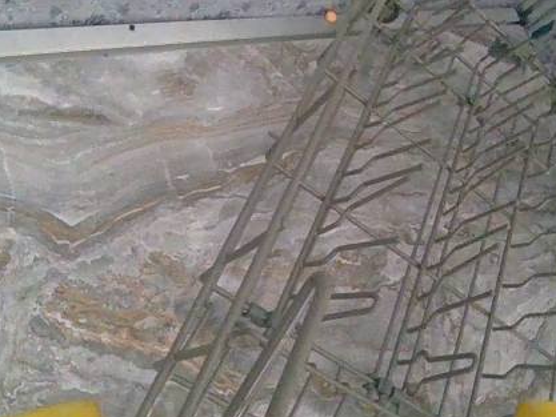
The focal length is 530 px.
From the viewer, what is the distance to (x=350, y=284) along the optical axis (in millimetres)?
441

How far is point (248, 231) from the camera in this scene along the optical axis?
417mm

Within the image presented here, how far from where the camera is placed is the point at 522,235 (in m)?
0.556

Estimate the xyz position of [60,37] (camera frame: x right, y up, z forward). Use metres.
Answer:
(-0.166, 0.130, 0.412)

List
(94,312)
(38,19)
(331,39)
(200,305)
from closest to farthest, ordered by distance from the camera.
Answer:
(94,312) → (200,305) → (38,19) → (331,39)

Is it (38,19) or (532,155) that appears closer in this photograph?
(38,19)

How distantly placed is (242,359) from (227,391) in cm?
2.5

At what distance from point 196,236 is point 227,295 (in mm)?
50

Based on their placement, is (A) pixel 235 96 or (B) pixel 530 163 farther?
(B) pixel 530 163

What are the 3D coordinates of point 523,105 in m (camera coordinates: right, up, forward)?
(0.300, 0.125, 0.630)

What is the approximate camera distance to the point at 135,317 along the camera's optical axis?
357 mm

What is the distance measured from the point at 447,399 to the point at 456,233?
160 millimetres

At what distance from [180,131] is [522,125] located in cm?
42.2

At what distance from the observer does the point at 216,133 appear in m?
0.433

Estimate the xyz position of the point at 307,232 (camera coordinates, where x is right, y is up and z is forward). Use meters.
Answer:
(0.025, -0.020, 0.439)

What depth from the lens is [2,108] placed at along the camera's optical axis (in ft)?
1.202

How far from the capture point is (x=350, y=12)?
1.798 feet

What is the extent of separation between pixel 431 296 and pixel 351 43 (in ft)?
0.861

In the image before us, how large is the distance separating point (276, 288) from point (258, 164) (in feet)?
0.345

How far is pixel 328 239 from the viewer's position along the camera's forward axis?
44.7cm

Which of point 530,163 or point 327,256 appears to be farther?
point 530,163

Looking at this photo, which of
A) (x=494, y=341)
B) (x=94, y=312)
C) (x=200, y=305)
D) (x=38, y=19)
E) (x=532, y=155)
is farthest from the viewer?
(x=532, y=155)

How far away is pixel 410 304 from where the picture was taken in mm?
444
